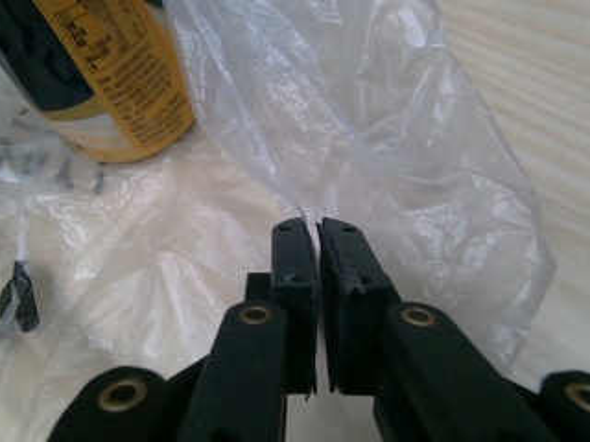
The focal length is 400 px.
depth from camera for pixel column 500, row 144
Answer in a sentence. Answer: It's roughly 12.8 cm from the lens.
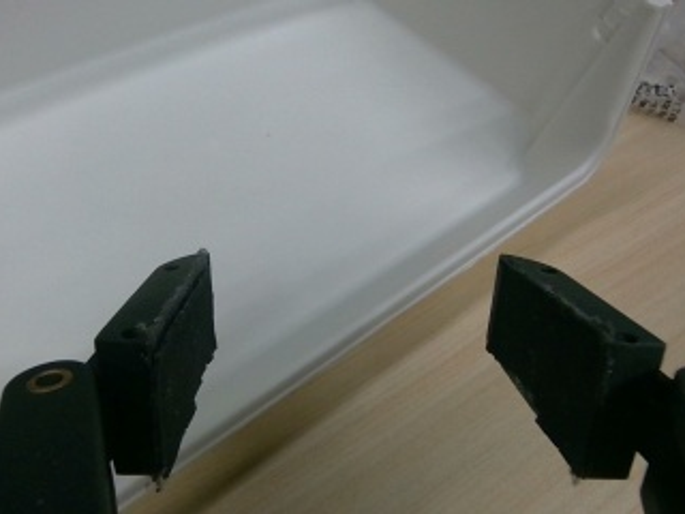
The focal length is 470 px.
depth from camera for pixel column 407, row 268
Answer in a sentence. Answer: It's roughly 18.3 cm from the lens.
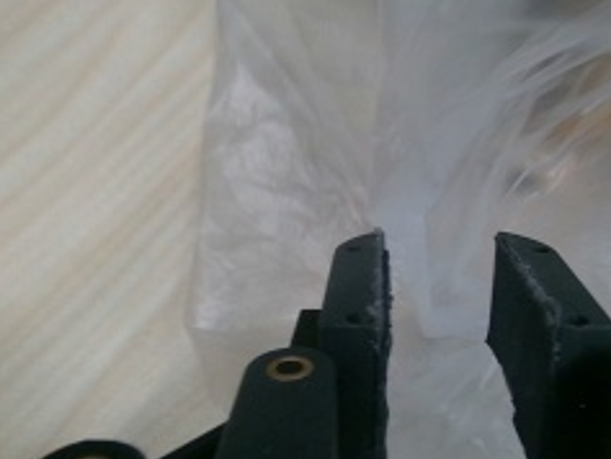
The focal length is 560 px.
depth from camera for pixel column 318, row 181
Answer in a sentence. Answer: It's roughly 18.8 cm from the lens.
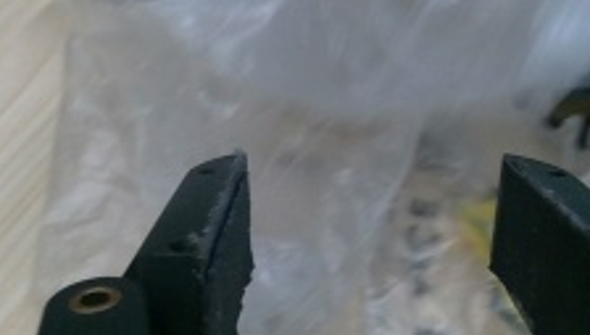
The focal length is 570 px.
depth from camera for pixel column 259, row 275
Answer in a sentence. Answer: It's roughly 22.7 cm from the lens.
